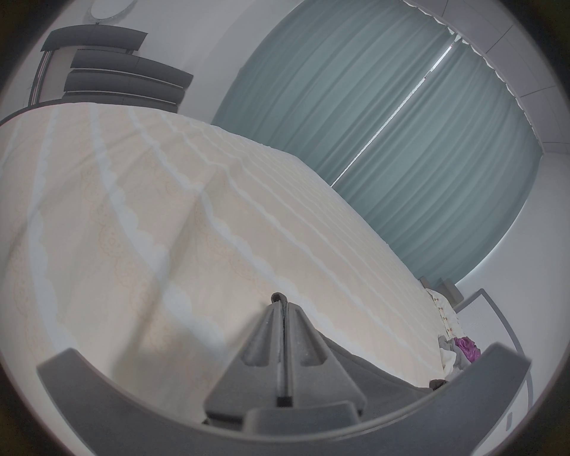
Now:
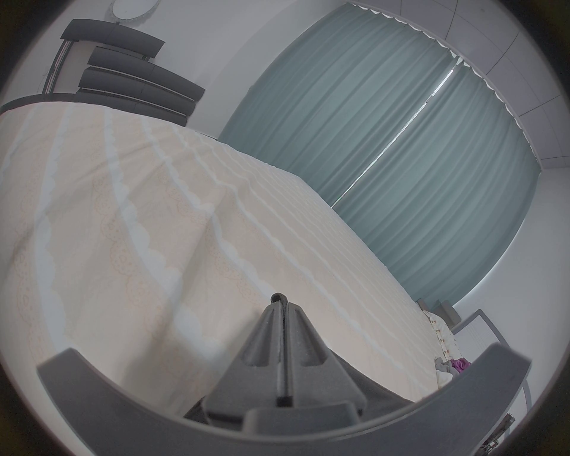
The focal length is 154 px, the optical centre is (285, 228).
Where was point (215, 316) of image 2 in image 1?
[206, 293]
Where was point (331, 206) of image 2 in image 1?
[331, 185]
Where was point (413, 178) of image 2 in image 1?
[413, 154]
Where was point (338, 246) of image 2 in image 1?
[338, 223]
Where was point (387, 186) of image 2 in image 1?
[387, 162]
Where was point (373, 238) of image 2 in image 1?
[374, 215]
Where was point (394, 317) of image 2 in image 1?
[397, 293]
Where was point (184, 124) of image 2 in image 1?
[174, 111]
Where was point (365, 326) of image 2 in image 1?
[367, 301]
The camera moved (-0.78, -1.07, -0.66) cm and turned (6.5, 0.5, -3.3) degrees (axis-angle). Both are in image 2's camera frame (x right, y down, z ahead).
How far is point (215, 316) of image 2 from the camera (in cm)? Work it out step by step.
In image 1: (206, 293)
Lens distortion: too large to triangulate
Depth by eye ≈ 9.2 cm
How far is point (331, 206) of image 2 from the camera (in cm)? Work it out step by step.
In image 1: (331, 185)
Lens distortion: small
With the camera's turn undone = (331, 185) rotated by (-6.5, -0.5, 3.3) degrees = (330, 206)
Parallax in x = 330 − 331 = -1 px, too small to triangulate
Depth by eye ≈ 135.4 cm
